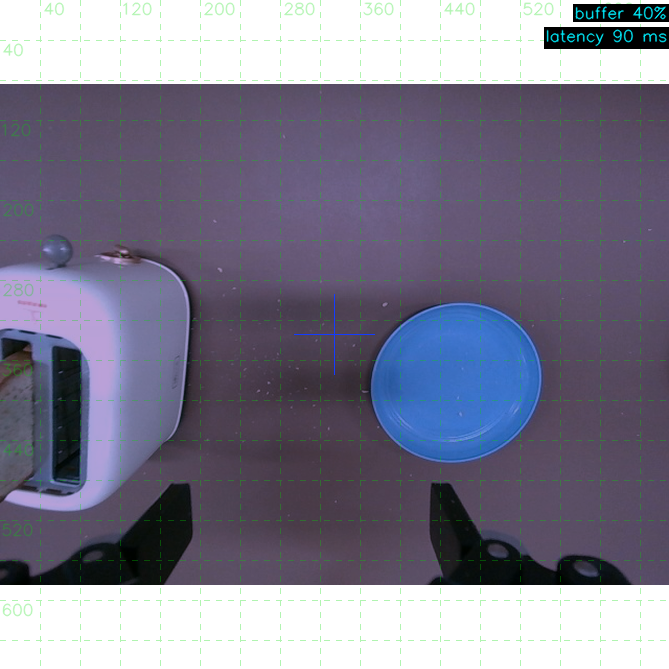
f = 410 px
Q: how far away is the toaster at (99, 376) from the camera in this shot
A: 33.3 cm
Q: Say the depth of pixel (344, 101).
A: 42.5 cm
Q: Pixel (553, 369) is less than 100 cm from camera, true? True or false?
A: True
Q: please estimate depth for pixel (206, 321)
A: 48.6 cm
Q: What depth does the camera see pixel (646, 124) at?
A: 42.3 cm
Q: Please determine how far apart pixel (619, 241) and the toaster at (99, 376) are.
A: 54.7 cm
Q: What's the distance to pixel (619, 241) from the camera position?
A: 45.3 cm
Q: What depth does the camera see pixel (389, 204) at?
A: 44.9 cm
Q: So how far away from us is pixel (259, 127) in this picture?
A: 43.3 cm
